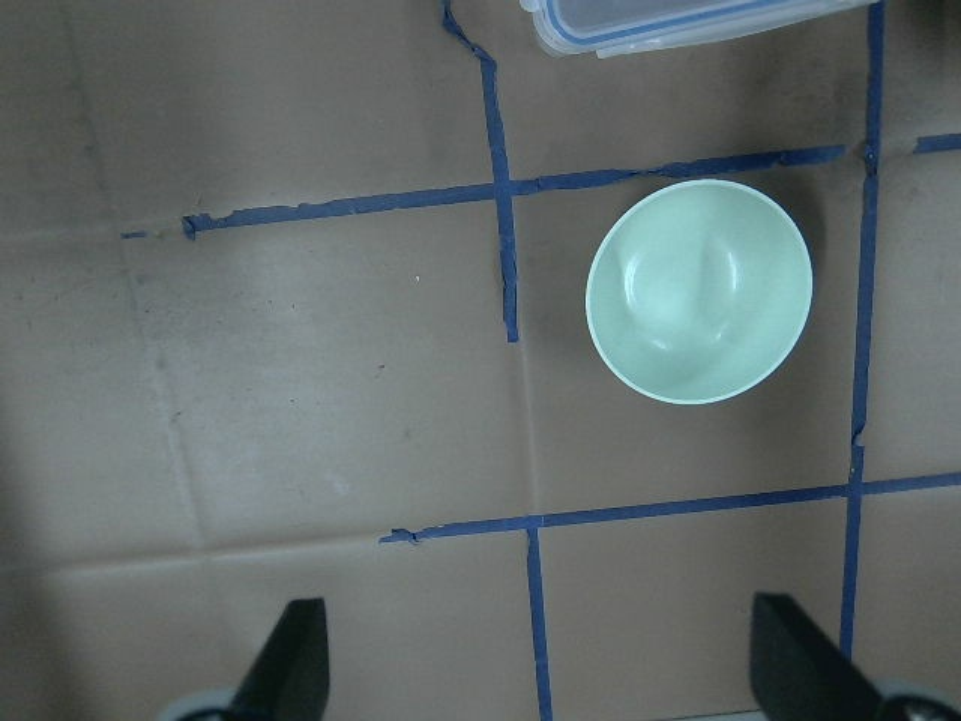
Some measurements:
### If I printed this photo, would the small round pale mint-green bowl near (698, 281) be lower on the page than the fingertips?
No.

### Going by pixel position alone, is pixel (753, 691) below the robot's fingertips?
Yes.

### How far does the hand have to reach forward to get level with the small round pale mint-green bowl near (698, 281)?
About 30.6 cm along the axis.

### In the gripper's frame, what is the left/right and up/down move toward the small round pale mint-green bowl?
Move the gripper 12.9 cm to the right and 8.2 cm up.

